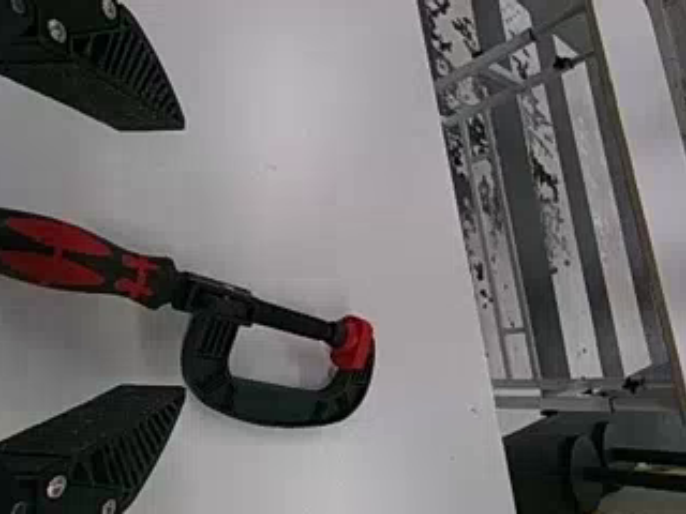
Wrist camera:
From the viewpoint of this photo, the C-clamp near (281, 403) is 24 cm away.
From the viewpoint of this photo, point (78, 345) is 20 cm away.
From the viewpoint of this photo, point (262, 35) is 31 cm away.
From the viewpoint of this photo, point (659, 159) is 103 cm away.
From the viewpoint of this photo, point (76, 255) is 17 cm away.
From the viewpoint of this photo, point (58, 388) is 19 cm away.
